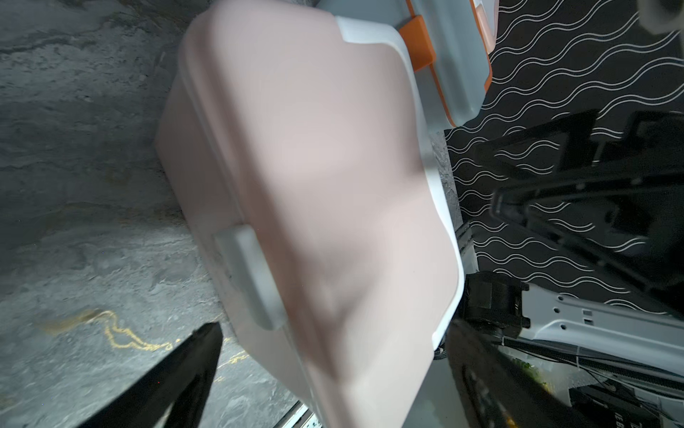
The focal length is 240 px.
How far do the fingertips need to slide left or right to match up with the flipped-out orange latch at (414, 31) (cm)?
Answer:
8.3 cm right
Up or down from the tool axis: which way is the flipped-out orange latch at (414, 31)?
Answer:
up
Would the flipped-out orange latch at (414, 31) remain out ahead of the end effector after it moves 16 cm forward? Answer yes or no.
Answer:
yes
